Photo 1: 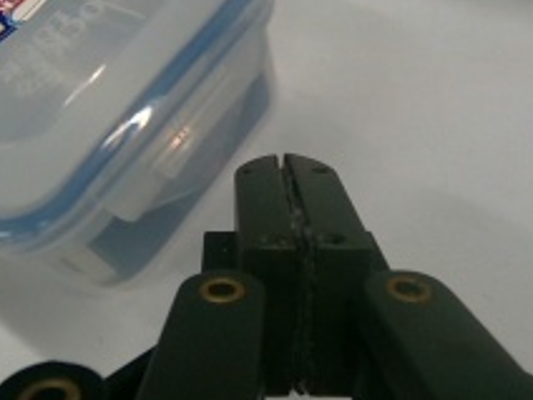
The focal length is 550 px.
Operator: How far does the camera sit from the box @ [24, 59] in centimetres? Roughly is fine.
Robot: 12
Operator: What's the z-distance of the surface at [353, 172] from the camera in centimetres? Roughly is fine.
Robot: 15
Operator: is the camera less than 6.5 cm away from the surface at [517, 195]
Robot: nope
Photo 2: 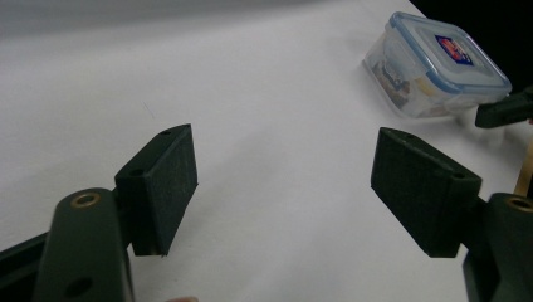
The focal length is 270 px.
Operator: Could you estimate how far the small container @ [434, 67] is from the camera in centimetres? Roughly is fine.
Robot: 21
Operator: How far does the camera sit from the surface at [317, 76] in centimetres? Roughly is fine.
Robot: 23
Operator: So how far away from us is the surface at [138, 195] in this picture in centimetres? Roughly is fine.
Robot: 7
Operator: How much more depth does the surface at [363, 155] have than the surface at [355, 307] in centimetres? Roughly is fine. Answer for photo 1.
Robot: 8
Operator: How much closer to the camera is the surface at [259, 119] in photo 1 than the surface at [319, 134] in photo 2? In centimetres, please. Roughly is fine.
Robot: 4
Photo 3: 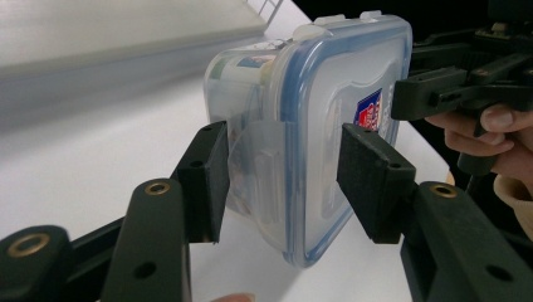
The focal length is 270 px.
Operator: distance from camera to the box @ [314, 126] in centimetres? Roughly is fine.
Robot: 10
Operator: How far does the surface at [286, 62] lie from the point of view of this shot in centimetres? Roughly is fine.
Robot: 9
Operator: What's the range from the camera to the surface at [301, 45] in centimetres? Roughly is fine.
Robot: 9
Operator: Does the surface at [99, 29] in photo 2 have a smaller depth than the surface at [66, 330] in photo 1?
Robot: nope
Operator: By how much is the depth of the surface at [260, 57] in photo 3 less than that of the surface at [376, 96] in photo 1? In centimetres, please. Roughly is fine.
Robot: 5
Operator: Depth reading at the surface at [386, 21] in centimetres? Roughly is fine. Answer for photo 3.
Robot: 14
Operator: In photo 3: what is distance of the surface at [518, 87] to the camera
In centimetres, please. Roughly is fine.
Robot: 15
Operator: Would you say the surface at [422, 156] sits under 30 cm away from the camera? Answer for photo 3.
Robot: nope
